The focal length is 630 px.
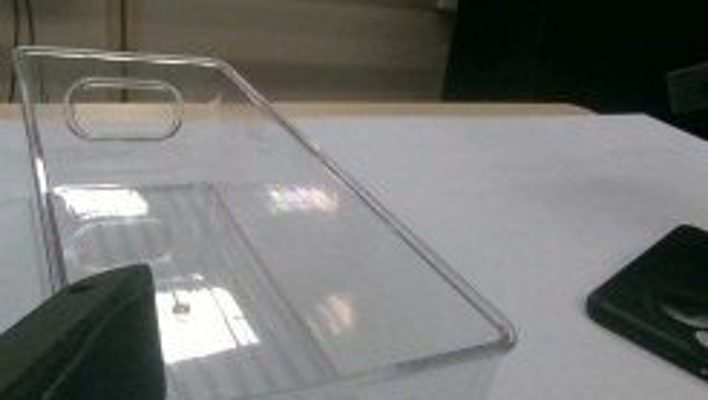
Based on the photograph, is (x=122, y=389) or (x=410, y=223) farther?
(x=410, y=223)

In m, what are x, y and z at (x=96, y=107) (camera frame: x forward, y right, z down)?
(0.325, -0.129, -0.046)

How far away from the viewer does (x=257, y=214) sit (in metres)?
0.302

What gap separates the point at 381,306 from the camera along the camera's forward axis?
204 millimetres

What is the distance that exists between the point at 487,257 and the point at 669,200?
8.79 inches

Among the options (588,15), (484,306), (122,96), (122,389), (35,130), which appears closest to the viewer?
(122,389)

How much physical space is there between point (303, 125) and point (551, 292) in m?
0.251

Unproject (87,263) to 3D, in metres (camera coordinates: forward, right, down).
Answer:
(0.285, -0.120, 0.029)

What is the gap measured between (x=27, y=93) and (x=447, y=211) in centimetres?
24.6

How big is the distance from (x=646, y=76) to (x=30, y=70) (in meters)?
1.260

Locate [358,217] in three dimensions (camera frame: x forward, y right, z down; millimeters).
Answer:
(213, 2, 6)

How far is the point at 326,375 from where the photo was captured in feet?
0.769

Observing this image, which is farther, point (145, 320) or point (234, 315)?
point (234, 315)

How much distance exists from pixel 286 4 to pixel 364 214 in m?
1.593

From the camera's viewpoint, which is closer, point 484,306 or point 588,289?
point 484,306

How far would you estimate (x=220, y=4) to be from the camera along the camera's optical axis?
1610mm

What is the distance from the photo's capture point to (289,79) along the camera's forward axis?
1.811m

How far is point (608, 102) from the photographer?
1384mm

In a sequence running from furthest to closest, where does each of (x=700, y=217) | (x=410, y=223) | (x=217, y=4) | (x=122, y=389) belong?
(x=217, y=4) > (x=700, y=217) > (x=410, y=223) > (x=122, y=389)

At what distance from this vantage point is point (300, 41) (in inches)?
69.95

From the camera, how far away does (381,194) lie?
16.06 inches

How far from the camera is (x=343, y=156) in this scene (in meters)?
0.456

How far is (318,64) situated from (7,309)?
5.411 ft
